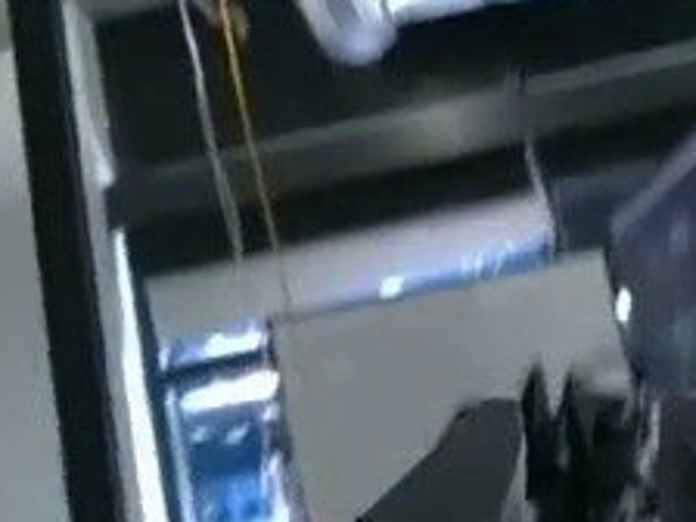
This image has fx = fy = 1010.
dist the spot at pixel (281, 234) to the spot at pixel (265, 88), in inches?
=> 21 inches
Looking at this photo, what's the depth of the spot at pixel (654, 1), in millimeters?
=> 3334 millimeters
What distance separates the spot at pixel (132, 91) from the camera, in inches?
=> 146 inches
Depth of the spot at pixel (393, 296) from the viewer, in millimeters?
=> 3517 millimeters
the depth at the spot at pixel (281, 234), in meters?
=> 3.71 meters
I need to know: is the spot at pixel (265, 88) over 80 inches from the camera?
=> yes
